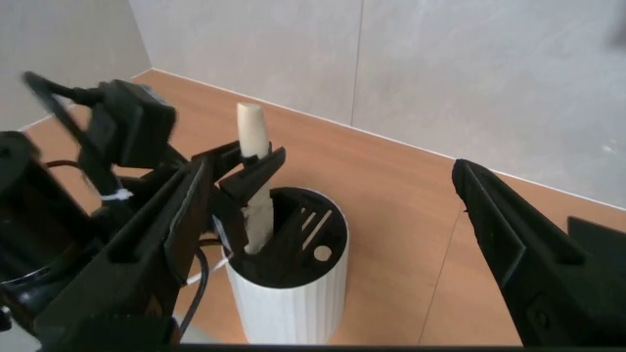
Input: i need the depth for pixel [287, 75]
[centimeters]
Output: about 87.2 centimeters
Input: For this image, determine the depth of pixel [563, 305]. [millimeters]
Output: about 70 millimeters
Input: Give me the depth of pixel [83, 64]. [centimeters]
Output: about 95.3 centimeters
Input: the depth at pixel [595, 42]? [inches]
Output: about 20.8 inches
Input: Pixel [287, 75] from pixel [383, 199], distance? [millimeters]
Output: about 429 millimeters
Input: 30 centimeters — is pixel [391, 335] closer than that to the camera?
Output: no
